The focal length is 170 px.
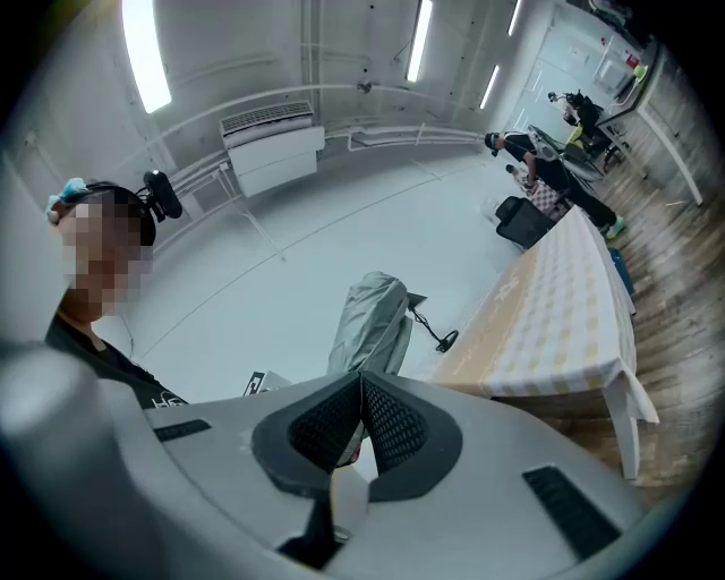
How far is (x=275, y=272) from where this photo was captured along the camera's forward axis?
1.323m

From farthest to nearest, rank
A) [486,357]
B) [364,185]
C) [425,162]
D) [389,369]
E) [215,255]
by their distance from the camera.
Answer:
1. [425,162]
2. [364,185]
3. [215,255]
4. [486,357]
5. [389,369]

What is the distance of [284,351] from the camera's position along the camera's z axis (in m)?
1.062

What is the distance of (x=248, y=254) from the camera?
1366 millimetres

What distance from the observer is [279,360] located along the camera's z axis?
40.50 inches

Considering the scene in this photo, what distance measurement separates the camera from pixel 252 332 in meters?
1.085

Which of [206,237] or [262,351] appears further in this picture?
[206,237]

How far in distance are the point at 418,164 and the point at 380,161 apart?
699 mm

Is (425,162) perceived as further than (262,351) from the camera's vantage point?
Yes

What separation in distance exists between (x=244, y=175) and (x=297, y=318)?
1479mm

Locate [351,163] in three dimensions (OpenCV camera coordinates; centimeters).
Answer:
(-16.3, -188.5, 225.1)

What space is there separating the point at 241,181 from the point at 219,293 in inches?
43.31

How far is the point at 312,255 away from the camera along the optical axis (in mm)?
1436

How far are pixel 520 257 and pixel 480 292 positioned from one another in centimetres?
38.1

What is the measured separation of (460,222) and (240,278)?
2.423m

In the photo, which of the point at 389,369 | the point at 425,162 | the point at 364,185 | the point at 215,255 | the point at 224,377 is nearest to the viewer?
the point at 389,369

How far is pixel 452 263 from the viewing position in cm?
155.3

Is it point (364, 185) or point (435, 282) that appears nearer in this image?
point (435, 282)

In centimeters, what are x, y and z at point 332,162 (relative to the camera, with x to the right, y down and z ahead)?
(-45.2, -189.5, 221.9)

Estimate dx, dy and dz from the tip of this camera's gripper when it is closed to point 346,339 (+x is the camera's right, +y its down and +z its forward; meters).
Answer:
(-0.011, 0.001, 0.071)

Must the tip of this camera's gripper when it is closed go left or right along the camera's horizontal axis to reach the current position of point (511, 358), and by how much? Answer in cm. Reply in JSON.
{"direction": "right", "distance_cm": 41.4}

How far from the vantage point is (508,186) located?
284.1 cm

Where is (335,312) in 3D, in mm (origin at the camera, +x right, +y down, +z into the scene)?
(-195, 172, 1232)

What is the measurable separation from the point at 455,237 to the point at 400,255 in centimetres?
77.2

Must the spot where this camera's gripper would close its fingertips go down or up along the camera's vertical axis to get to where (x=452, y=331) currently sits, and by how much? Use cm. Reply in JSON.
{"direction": "down", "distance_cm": 21.1}

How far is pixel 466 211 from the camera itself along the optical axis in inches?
79.12

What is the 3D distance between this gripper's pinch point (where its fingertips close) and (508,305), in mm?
817
